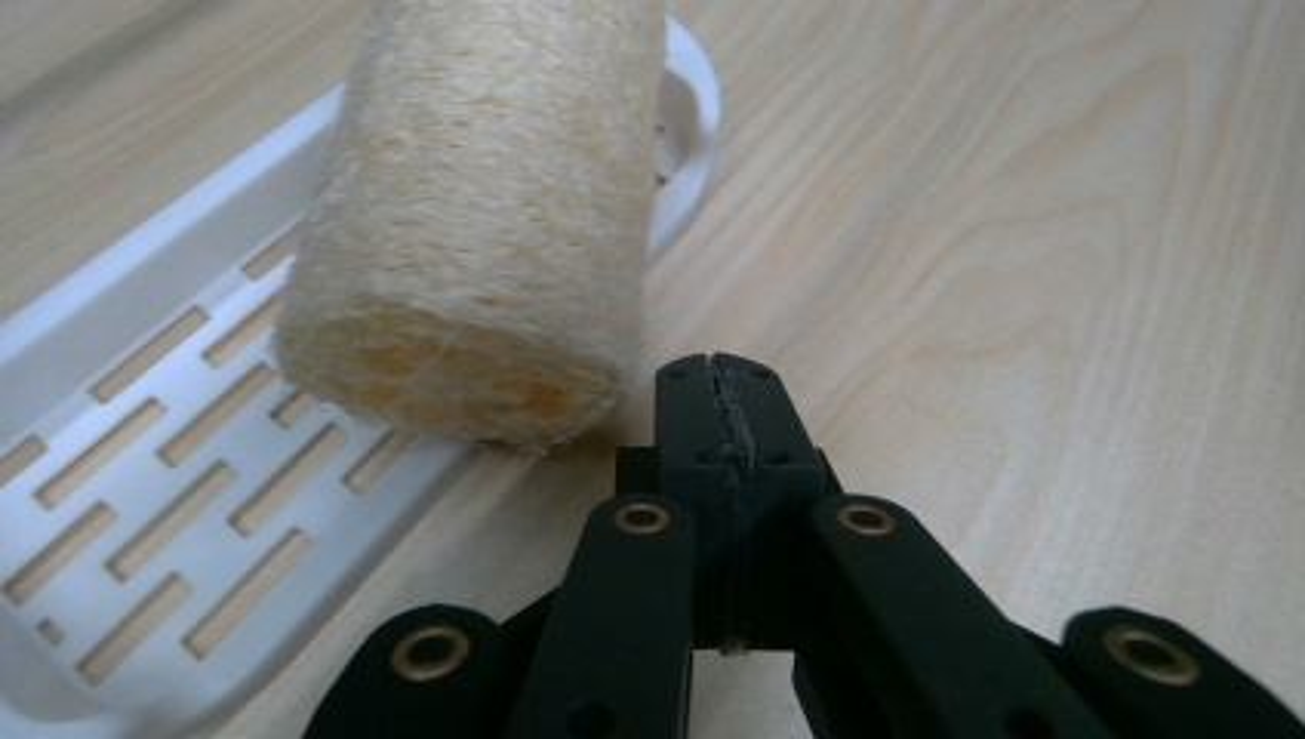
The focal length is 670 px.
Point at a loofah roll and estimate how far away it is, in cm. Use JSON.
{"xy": [460, 318], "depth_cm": 7.5}
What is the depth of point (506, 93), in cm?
8.4
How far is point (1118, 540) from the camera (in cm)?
11.8
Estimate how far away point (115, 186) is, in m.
0.133
